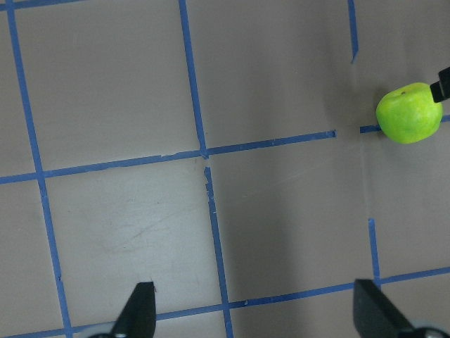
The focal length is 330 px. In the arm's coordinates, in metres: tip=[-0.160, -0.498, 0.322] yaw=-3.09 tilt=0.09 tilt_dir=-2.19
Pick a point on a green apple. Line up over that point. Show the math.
Green apple: pixel (408, 114)
Spot straight below the gripper: (224, 200)
Error right in the image ≈ 0.240 m
Error up in the image ≈ 0.116 m
Image right, in the arm's axes = (cos(yaw), sin(yaw)) = (cos(-3.09), sin(-3.09)) = (-0.999, -0.052)
Image up, in the arm's axes = (-sin(yaw), cos(yaw)) = (0.052, -0.999)
Move = error right × image right + error up × image up = 0.240 × (-0.999, -0.052) + 0.116 × (0.052, -0.999) = (-0.234, -0.128) m
Target = tip + move = (-0.160, -0.498) + (-0.234, -0.128) = (-0.394, -0.626) m
Distance to move = √((-0.234)² + (-0.128)²) = 0.267 m
Lined up already (within 0.02 m)? 0.267 ≥ 0.02, so no
